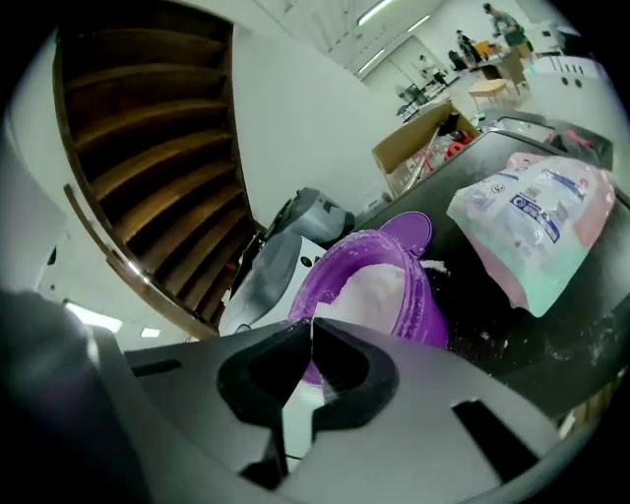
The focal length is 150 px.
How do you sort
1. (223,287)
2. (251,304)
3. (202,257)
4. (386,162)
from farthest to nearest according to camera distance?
(223,287), (202,257), (386,162), (251,304)

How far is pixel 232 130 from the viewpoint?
3.374 feet

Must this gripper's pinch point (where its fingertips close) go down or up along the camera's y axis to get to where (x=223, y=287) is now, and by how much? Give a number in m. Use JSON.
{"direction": "down", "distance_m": 0.421}

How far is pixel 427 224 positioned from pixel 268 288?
0.449 metres

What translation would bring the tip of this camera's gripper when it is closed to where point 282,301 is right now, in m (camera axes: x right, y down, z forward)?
(-0.091, 0.113, 0.320)

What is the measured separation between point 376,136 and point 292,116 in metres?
0.726

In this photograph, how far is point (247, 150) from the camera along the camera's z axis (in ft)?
3.903

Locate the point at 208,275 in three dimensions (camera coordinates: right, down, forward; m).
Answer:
(-1.051, 0.283, 1.276)

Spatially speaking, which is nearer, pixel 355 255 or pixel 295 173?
pixel 355 255

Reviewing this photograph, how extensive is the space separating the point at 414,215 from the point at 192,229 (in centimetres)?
135.1

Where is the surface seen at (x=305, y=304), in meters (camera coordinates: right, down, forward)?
(-0.013, 0.084, 0.207)

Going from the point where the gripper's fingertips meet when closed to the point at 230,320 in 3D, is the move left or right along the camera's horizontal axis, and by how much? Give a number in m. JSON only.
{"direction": "left", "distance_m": 0.296}

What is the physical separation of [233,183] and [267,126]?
0.678m

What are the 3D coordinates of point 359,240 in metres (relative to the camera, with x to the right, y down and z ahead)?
(0.056, -0.007, 0.178)

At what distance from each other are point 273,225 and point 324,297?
887mm

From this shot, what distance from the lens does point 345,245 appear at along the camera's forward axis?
19.7 cm

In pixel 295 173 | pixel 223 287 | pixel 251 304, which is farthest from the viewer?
pixel 223 287

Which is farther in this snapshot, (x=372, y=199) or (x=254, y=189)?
(x=254, y=189)

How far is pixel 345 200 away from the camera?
1.483 metres

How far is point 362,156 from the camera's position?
3.848ft

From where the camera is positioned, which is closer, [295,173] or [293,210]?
[293,210]

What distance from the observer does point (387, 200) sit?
2.980ft

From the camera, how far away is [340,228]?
1.069m

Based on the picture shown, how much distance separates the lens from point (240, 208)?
1.602 metres

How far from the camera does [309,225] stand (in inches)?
39.63

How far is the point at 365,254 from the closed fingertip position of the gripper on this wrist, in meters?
0.118

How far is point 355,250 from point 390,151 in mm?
788
